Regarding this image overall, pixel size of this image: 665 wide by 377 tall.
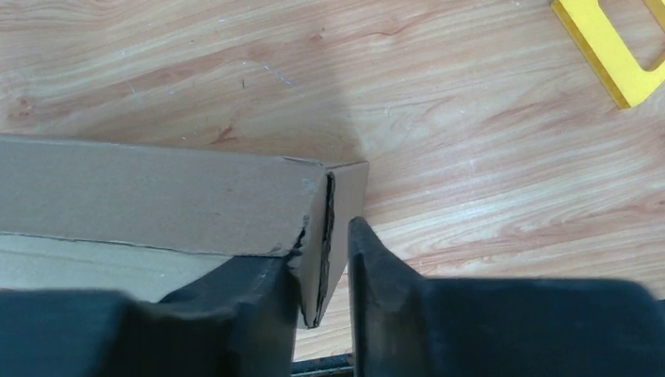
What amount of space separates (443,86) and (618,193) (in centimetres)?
15.5

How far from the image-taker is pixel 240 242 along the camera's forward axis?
111mm

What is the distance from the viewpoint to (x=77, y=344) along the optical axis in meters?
0.033

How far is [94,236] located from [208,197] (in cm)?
3.4

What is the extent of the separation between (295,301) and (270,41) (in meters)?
0.266

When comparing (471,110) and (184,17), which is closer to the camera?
(471,110)

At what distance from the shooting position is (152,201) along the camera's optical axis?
0.424 ft

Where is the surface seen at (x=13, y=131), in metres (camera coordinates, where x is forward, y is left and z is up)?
(0.374, 0.294, 0.053)

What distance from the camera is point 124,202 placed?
13.0 centimetres

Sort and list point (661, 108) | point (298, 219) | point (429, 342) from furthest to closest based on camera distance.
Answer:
1. point (661, 108)
2. point (298, 219)
3. point (429, 342)

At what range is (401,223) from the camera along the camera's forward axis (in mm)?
327

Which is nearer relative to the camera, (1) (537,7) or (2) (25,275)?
(2) (25,275)

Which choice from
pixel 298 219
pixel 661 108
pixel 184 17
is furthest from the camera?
pixel 184 17

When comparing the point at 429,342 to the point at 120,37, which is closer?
the point at 429,342

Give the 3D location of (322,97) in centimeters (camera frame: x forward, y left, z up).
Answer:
(32.6, 0.8, 7.4)

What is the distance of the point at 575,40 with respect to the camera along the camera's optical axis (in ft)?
0.951

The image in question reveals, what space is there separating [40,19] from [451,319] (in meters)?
0.452

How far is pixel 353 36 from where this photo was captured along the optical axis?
12.50 inches

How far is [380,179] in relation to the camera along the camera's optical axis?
1.069 feet

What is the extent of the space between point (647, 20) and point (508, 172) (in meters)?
0.147

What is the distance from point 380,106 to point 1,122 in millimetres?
349

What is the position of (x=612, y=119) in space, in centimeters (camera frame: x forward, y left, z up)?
(29.5, -21.1, 5.2)

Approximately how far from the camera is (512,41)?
30.0 centimetres
